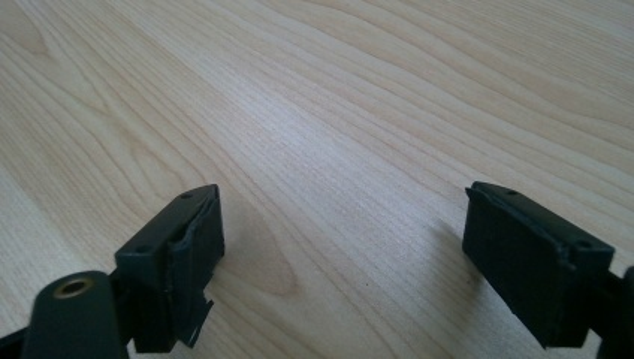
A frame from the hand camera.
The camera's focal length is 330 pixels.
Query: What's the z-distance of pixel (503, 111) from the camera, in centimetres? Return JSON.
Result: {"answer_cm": 13.0}
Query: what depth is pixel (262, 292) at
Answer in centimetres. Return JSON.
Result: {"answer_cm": 9.7}
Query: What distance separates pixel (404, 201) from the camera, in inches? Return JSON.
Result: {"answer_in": 4.4}
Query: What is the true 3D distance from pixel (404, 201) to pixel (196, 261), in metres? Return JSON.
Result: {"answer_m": 0.070}
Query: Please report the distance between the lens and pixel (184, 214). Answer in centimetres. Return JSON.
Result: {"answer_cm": 7.3}
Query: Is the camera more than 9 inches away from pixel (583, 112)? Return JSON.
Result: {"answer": false}
